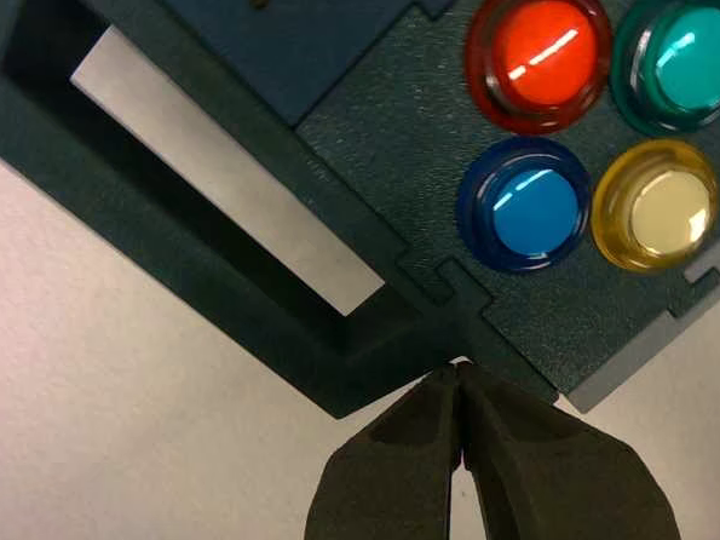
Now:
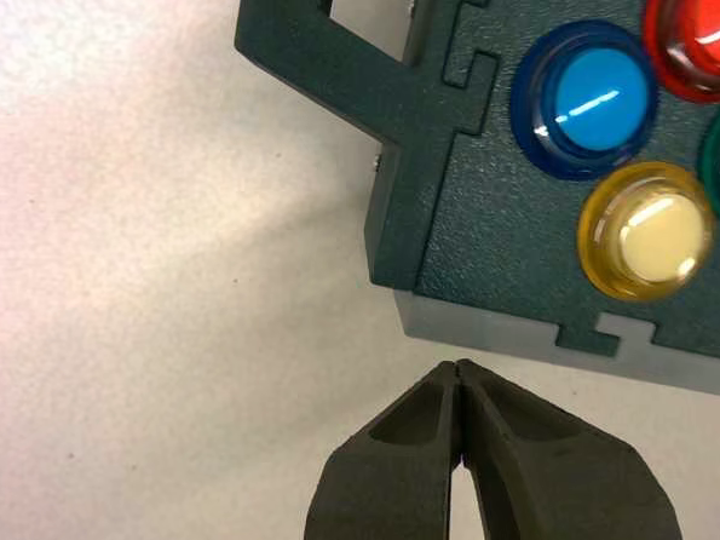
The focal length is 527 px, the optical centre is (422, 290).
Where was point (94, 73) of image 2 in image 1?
out of view
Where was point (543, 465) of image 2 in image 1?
on the gripper
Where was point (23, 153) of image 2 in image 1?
out of view
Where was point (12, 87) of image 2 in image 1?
out of view
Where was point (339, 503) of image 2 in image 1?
on the gripper
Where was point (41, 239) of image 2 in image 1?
out of view
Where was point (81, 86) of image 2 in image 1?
out of view
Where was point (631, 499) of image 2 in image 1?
on the gripper
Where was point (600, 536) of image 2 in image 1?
on the gripper
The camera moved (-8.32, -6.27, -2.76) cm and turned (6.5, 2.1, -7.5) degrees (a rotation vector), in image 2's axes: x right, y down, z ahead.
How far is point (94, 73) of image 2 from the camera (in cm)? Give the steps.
Same point in image 1: out of view, so can't triangulate
Depth: about 18.0 cm
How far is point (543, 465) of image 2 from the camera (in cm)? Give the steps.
Same point in image 1: it moves with the camera, so can't triangulate
Depth: about 8.1 cm
